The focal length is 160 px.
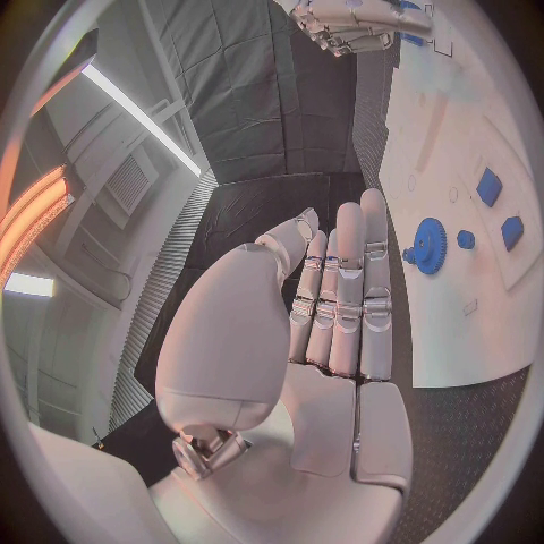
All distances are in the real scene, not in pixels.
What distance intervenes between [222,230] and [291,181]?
24.83 inches

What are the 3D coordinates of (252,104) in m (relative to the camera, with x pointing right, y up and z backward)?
(-0.161, 0.960, -0.843)

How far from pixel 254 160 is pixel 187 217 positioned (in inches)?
30.83

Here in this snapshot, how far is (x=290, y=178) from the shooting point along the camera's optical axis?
1.19m

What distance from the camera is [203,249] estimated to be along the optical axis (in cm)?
110.7

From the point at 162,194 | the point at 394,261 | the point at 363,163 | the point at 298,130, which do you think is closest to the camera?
the point at 394,261

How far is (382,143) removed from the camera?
0.905ft

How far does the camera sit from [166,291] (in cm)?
105.0

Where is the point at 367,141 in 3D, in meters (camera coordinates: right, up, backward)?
(0.303, 0.345, -0.379)

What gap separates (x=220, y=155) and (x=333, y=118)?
94.8 cm

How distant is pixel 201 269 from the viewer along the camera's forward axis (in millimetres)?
1045

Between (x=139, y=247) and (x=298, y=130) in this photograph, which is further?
(x=139, y=247)

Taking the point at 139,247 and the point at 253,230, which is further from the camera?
the point at 139,247

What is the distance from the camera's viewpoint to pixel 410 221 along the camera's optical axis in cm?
19.6

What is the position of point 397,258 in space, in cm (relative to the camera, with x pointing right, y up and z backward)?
(24.1, 2.3, -24.7)

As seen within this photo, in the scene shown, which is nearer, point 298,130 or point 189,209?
point 298,130

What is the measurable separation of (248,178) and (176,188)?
3.740 feet

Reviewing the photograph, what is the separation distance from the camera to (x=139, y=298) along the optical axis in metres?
1.09

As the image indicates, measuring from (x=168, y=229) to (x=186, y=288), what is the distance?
31.89 inches

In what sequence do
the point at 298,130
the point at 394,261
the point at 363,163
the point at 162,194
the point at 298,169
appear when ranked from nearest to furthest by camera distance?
the point at 394,261 < the point at 363,163 < the point at 298,130 < the point at 298,169 < the point at 162,194

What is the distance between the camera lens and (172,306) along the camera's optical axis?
97.9 centimetres

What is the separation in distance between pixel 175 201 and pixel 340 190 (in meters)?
1.80

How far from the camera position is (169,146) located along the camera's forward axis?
1.22 m
